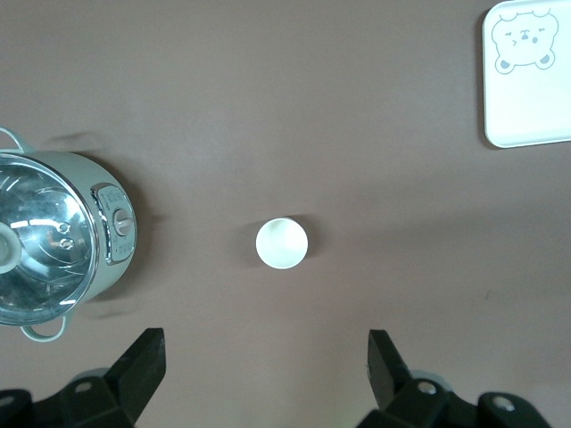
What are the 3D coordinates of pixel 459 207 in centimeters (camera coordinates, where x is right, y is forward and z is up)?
(29.2, 58.5, 1.8)

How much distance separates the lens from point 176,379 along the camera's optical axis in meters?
0.642

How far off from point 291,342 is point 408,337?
0.694 feet

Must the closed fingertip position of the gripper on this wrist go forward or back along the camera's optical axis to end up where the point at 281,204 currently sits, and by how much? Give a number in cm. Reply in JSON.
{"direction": "forward", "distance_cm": 42.6}

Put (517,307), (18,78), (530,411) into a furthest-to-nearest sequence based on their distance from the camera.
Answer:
(517,307) > (18,78) > (530,411)

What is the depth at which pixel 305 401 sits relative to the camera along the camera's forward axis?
0.645 m

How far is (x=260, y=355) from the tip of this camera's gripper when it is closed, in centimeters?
50.7

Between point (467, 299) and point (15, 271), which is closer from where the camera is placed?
point (15, 271)

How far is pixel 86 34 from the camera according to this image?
55.1cm

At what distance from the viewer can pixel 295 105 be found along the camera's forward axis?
564mm

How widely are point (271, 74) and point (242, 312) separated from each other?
41.1 centimetres

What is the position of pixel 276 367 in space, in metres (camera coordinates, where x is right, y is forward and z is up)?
(-0.022, 0.635, -0.277)

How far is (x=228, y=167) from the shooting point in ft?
1.908

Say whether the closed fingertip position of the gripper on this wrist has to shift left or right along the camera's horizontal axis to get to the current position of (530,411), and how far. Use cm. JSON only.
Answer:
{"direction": "right", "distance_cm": 7.6}

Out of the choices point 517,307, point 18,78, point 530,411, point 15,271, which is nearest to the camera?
point 530,411

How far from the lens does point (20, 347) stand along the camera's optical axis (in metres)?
0.637

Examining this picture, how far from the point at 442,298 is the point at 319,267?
225 millimetres

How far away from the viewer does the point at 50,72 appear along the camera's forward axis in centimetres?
56.1

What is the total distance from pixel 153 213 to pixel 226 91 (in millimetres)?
241

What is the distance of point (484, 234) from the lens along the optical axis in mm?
592

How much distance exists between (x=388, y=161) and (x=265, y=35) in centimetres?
28.5

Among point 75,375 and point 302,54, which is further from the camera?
point 75,375

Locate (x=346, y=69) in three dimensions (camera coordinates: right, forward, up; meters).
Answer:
(0.094, 0.554, 0.238)

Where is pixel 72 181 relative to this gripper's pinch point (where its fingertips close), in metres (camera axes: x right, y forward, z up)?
(-0.283, 0.303, 0.112)

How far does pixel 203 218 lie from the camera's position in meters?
0.596

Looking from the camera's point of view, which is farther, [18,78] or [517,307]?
[517,307]

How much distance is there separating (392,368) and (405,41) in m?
0.563
